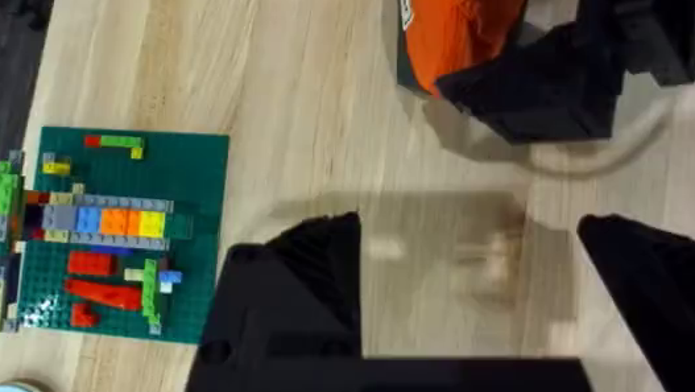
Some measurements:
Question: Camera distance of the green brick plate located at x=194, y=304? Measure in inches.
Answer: About 14.6 in

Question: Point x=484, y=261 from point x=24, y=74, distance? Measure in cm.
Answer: About 153.8 cm

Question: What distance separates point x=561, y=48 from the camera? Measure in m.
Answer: About 0.206 m

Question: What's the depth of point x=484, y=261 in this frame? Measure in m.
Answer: About 0.344 m

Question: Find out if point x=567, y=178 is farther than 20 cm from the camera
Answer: Yep

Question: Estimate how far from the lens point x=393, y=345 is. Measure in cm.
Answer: About 34.9 cm

